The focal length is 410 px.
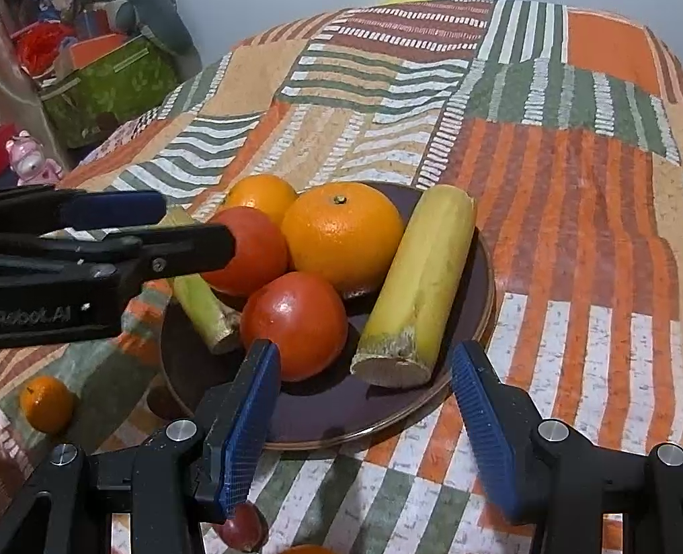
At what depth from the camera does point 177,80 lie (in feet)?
4.982

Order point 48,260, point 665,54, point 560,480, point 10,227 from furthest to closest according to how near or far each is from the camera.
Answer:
point 665,54
point 10,227
point 48,260
point 560,480

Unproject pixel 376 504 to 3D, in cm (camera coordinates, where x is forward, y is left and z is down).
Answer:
(15.3, -1.3, 9.4)

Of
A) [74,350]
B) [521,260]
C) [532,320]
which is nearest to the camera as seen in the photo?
[532,320]

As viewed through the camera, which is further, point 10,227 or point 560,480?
point 10,227

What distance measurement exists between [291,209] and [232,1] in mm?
1425

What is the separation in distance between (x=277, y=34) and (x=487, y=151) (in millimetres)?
354

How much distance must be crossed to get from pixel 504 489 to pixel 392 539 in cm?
9.8

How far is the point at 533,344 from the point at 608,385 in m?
0.043

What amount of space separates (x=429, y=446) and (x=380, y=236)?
10.4cm

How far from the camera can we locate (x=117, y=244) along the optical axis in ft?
0.390

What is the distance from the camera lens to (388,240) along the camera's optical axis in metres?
0.208

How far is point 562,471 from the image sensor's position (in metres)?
0.063

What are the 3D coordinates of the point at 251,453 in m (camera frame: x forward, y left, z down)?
(0.085, 0.020, 0.039)

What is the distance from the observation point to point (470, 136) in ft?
1.052

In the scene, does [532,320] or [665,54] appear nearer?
[532,320]

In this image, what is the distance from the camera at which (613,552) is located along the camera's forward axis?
0.111 m

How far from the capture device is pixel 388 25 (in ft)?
1.508

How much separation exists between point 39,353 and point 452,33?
550 mm

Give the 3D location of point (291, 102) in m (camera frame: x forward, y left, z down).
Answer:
(0.420, 0.056, -0.188)

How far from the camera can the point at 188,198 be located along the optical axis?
37.4 centimetres

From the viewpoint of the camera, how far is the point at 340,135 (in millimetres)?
385

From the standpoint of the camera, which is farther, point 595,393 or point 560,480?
point 595,393
